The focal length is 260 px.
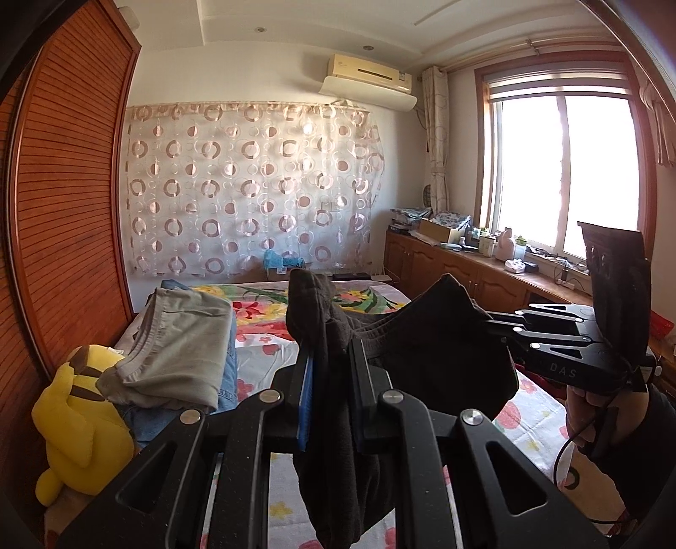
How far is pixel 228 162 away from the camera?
5.483 feet

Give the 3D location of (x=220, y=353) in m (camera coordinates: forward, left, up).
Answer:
(0.278, 0.129, -0.079)

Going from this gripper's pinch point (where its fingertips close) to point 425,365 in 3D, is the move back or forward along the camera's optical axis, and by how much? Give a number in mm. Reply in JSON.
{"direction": "forward", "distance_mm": 41}

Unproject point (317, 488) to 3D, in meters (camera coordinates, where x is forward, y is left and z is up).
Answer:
(0.094, 0.006, -0.094)

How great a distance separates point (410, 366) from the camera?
0.17 metres

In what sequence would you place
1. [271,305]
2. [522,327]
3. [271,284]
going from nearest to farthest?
[522,327] → [271,305] → [271,284]

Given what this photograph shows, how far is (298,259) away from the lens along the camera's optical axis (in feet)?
6.71

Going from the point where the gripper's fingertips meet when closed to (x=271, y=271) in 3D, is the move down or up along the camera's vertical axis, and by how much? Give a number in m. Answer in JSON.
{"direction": "up", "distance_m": 0.134}

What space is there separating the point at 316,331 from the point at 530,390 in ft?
1.53

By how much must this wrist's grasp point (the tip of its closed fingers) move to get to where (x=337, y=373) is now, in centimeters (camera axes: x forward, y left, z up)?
(-1.7, -0.3, -0.5)

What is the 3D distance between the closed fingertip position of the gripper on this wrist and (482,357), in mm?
128

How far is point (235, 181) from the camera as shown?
1.74m

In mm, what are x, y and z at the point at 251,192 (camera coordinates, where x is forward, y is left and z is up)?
(1813, 601, 689)

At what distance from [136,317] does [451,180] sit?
93.28 inches

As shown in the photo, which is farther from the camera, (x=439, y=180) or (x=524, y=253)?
(x=439, y=180)

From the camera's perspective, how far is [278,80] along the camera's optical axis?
61.10 inches

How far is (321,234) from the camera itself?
208.5 centimetres

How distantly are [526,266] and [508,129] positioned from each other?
1.08 m

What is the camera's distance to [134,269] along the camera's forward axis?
166.9 cm

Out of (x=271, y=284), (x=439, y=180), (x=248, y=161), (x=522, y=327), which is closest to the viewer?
(x=522, y=327)

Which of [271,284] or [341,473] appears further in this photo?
[271,284]

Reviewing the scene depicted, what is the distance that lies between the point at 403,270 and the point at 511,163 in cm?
125.2

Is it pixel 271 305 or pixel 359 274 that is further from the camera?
pixel 359 274

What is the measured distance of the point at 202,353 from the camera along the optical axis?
26.5cm

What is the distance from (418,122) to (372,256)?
4.499ft

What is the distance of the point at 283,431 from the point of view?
2.69 inches

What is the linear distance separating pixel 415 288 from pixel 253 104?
1893 millimetres
